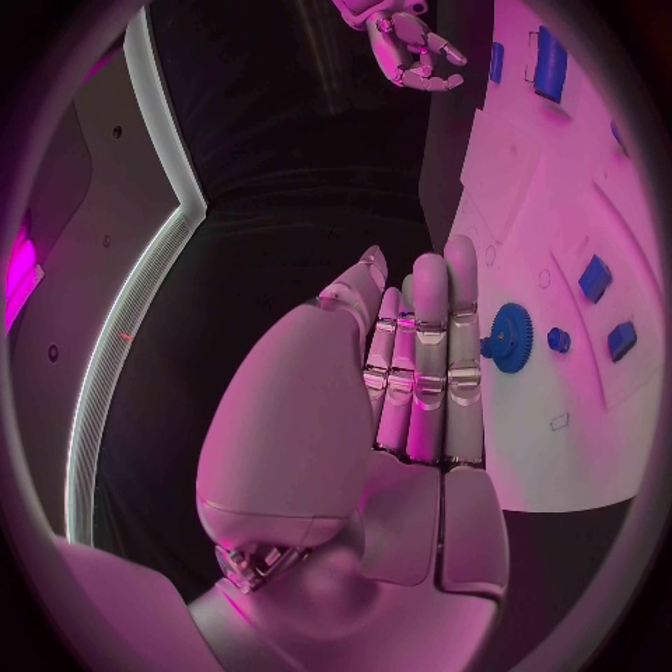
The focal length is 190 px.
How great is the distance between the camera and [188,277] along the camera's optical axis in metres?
0.975

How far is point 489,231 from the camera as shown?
0.627 feet

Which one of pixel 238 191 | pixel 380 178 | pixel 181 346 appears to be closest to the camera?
pixel 181 346

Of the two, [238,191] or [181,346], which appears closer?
[181,346]

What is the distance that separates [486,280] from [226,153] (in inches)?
65.20

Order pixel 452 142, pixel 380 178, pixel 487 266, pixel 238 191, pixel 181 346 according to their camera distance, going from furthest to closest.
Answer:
pixel 238 191 > pixel 380 178 > pixel 181 346 > pixel 452 142 > pixel 487 266

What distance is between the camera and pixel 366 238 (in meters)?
0.944

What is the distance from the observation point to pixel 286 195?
1090 millimetres

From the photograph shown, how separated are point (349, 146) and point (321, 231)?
0.461 metres

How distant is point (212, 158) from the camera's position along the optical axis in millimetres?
1036

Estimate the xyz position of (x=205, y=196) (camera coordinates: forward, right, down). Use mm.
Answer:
(1234, -1156, -964)

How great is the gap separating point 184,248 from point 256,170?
0.719 meters

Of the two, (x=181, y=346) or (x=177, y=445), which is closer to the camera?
(x=177, y=445)

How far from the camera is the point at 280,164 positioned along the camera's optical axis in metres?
1.032

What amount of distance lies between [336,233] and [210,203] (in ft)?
4.038

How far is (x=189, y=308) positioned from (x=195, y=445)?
610 millimetres

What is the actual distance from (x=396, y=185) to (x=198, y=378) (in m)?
1.369

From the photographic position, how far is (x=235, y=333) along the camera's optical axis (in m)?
0.819

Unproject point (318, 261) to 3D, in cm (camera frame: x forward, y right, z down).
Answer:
(92.4, -10.3, -30.1)

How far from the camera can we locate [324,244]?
3.141 feet

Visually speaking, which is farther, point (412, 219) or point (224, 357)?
point (412, 219)

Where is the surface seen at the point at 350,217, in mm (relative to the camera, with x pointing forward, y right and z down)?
(1006, 67, -541)

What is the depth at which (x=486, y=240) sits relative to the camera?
20.1 centimetres
